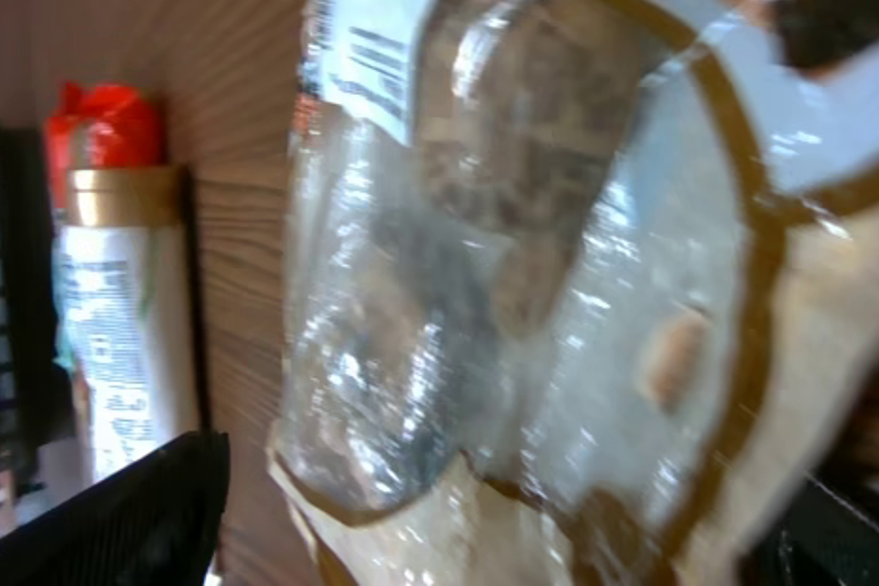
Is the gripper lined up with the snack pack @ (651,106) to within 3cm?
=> no
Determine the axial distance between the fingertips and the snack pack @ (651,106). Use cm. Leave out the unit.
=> 1.6
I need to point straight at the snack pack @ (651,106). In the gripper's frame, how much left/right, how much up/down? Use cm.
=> 2.4 right, then 5.3 up
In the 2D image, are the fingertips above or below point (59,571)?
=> above
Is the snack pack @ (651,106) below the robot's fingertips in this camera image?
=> no
